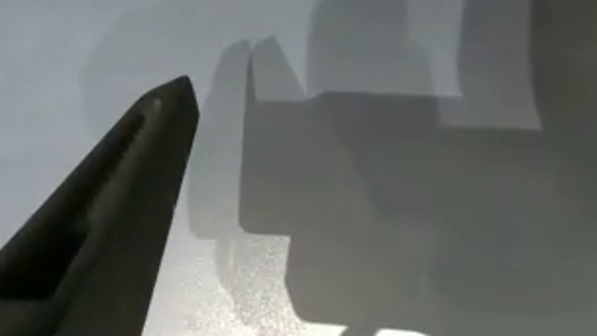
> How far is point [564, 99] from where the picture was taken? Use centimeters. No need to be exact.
15
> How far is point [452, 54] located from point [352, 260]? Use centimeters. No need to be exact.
6
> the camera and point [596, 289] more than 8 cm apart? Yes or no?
Yes
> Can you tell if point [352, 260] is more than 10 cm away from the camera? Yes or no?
Yes
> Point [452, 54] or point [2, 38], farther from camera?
point [2, 38]
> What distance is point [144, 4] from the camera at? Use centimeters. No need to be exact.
17
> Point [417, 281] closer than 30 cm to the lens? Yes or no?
Yes
